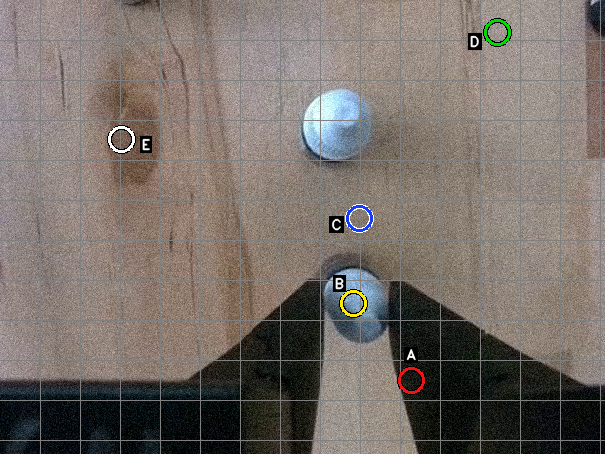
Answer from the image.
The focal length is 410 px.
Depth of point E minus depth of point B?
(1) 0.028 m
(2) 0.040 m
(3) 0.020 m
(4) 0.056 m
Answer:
(2)
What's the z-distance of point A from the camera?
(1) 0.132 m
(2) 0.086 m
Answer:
(2)
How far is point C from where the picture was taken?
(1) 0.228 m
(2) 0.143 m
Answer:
(2)
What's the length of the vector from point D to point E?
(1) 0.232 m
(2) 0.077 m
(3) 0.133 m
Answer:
(3)
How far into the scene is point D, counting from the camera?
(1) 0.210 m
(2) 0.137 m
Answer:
(2)
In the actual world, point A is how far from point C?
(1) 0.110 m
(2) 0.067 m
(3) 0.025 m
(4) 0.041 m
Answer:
(2)
